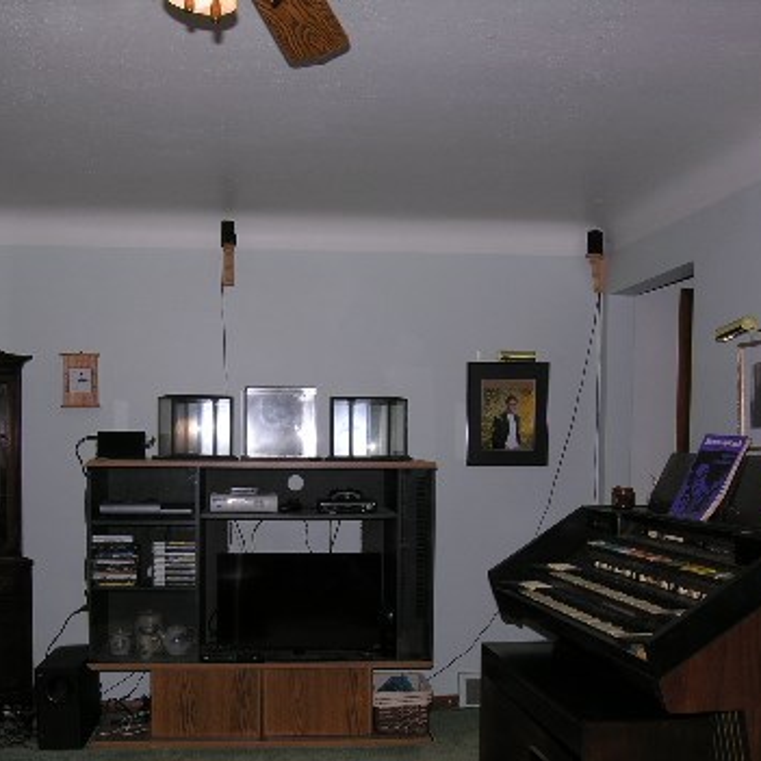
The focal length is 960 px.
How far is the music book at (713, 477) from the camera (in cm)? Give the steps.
Opposite edges: (728, 434), (687, 520)
Physical size ≈ 32.1 cm
Size in the image = √((728 - 687)² + (520 - 434)²) = 95 px
Distance from the camera = focal length × physical size / size in the image = 960 × 32.1 / 95 = 324.4 cm
